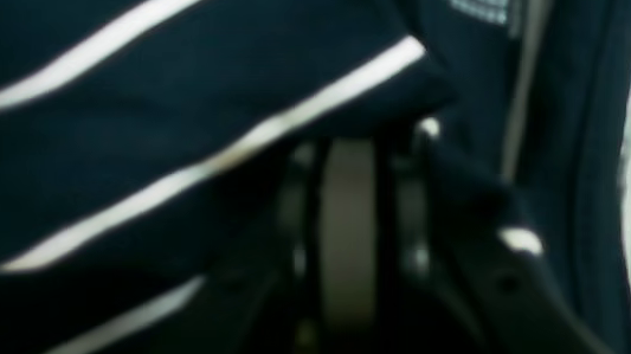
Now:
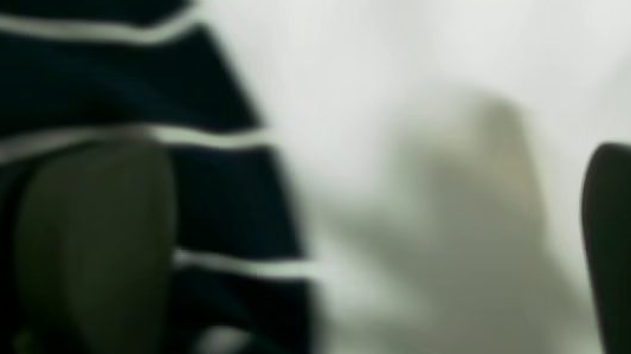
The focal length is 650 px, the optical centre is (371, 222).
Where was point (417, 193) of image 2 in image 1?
out of view
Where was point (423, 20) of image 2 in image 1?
out of view
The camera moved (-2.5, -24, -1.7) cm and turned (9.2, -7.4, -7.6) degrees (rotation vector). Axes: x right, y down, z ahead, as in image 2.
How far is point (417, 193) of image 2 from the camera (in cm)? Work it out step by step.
Same point in image 1: out of view, so can't triangulate
Depth by eye ~ 13.9 cm
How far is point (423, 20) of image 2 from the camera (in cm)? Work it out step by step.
Same point in image 1: out of view, so can't triangulate
Depth by eye ~ 13.8 cm
